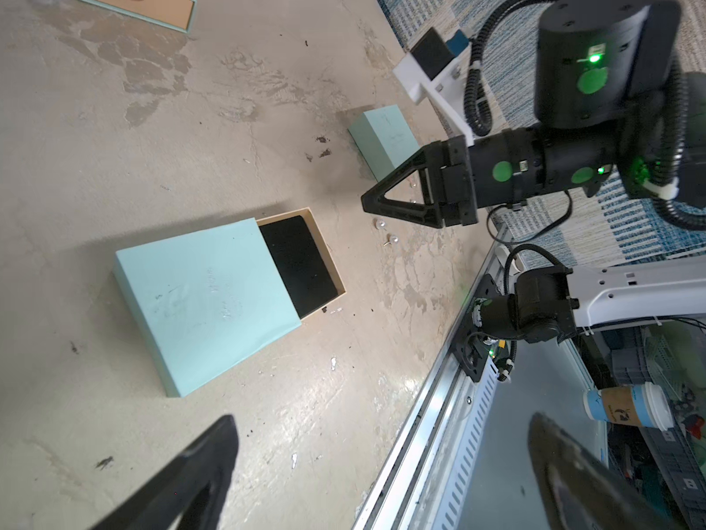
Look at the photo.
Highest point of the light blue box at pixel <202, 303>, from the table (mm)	42
